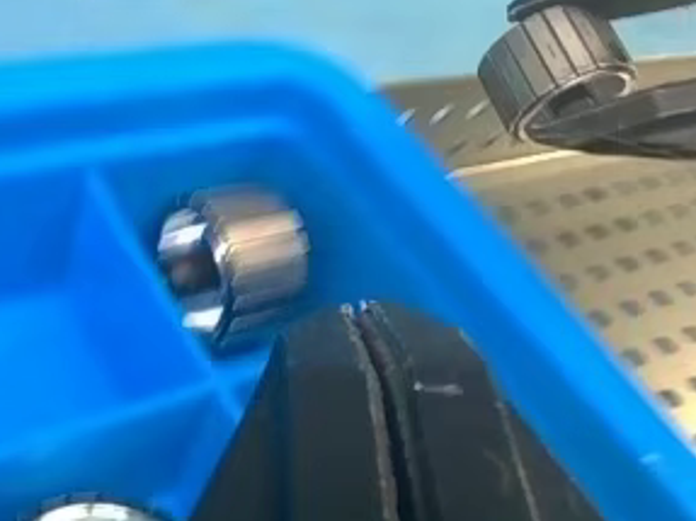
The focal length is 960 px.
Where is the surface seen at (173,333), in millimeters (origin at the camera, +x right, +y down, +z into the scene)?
(-32, 13, 170)

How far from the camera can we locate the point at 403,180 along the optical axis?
196mm

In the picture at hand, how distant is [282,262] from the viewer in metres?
0.196

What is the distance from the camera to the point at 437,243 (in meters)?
0.190

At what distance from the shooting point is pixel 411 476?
0.228 ft

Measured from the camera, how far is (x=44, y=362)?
19.0cm

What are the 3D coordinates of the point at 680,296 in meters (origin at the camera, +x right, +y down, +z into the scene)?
(0.103, 0.011, 0.310)

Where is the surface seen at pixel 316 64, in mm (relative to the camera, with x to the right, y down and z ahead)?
(-7, -44, 212)

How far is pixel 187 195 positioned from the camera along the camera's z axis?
201 mm

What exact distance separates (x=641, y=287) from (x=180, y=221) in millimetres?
166

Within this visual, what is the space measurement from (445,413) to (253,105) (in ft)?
0.459

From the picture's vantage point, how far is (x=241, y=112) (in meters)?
0.204

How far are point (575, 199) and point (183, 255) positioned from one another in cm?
17.1

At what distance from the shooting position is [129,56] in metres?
0.189

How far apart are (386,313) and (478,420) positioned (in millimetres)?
18

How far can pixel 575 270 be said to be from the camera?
0.976 ft

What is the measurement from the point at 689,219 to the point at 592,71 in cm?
14.5

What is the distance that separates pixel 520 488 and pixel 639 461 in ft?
0.339
